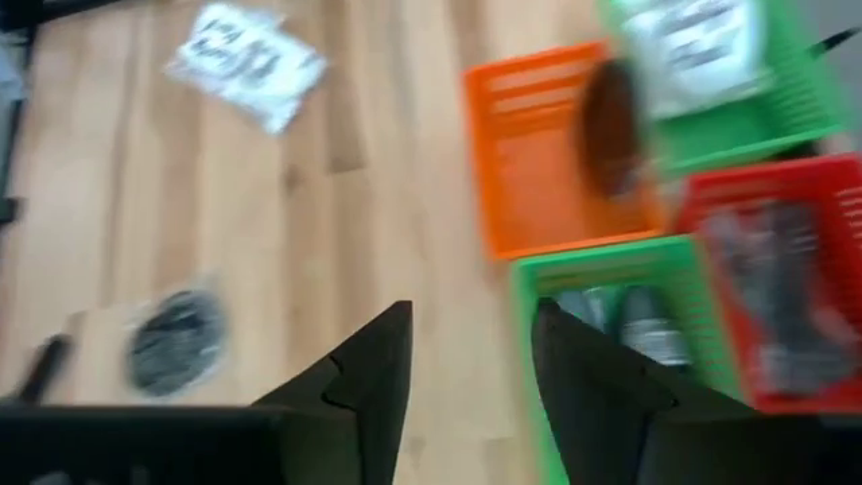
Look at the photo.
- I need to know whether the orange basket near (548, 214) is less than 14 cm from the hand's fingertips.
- No
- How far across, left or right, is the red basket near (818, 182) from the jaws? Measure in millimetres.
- Right by 237 mm
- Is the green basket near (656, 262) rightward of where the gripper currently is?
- Yes
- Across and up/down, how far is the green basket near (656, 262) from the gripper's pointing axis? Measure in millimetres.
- Right by 139 mm / down by 57 mm
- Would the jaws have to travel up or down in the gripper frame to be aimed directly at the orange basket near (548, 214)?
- Down
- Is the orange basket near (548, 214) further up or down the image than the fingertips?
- Up
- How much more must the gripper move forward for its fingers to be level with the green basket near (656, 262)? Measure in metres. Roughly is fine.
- Around 0.17 m
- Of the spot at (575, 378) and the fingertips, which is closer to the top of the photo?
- The fingertips
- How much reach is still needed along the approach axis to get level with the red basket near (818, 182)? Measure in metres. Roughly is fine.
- Around 0.18 m
